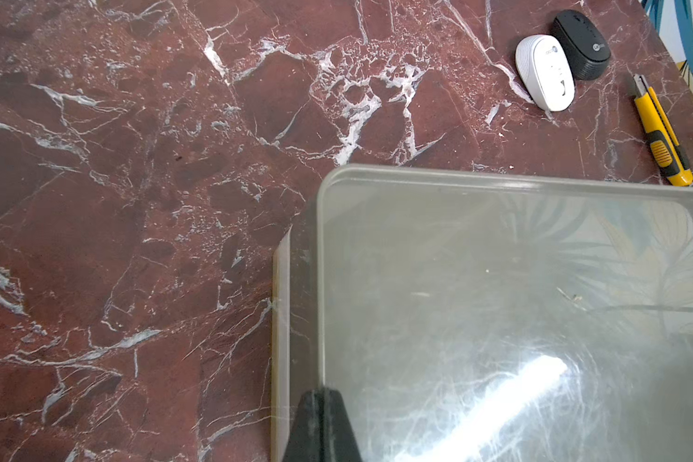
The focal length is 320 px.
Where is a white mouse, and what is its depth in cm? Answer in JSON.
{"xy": [541, 57], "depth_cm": 39.2}
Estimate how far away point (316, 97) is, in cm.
35.0
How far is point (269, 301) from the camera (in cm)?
30.4
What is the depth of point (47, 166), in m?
0.282
